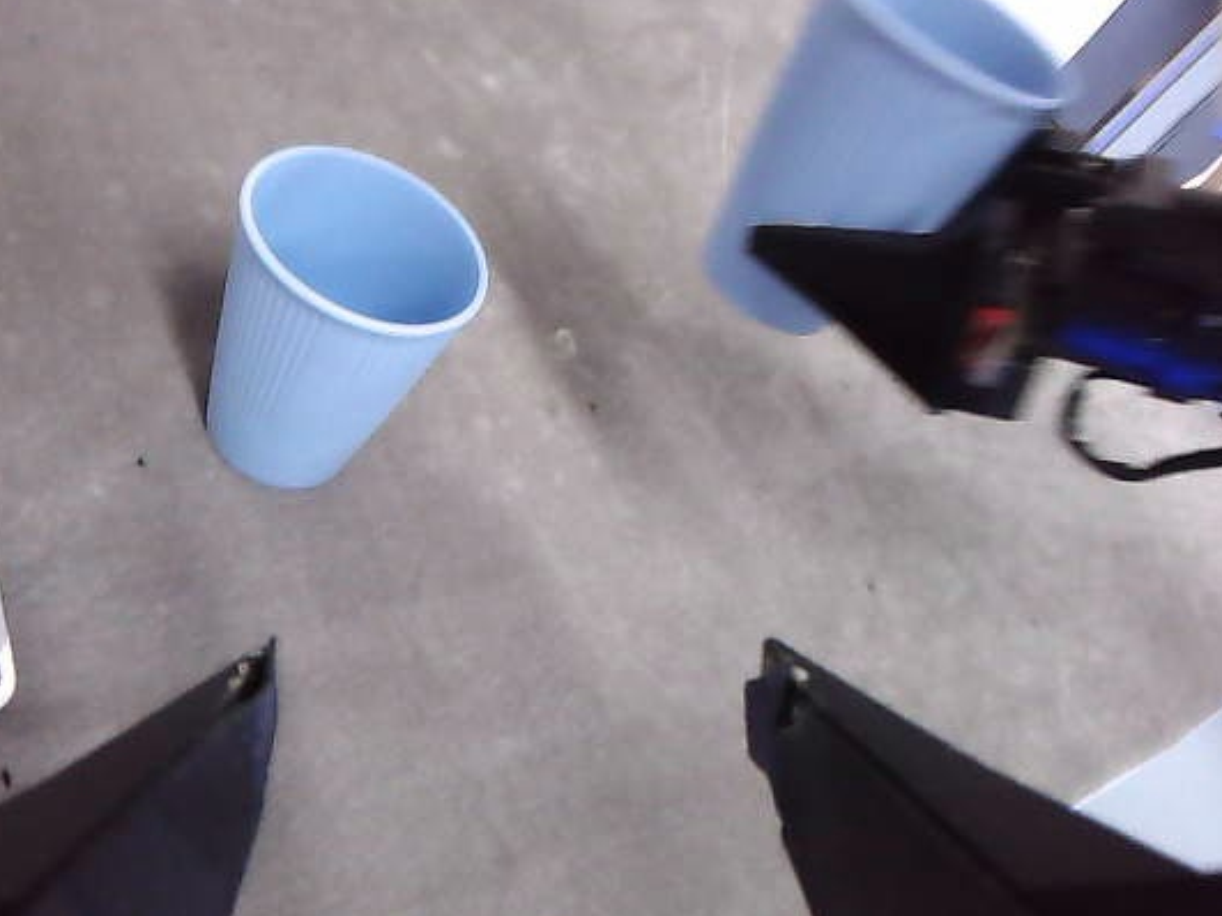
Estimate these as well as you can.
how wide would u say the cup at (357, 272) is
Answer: 7.6 cm
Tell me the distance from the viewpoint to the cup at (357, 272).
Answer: 39.1 cm
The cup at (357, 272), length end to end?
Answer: 11.8 cm
